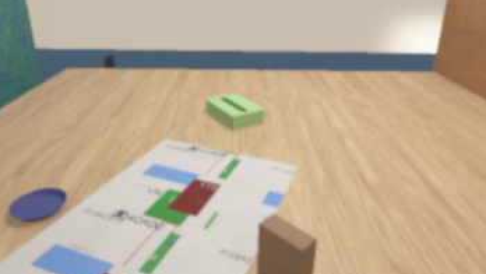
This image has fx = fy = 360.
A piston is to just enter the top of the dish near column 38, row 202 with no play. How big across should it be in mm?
54
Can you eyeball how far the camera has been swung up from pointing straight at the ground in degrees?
64
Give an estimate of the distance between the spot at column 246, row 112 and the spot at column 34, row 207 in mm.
326
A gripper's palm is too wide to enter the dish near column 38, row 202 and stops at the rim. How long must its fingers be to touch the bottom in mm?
7
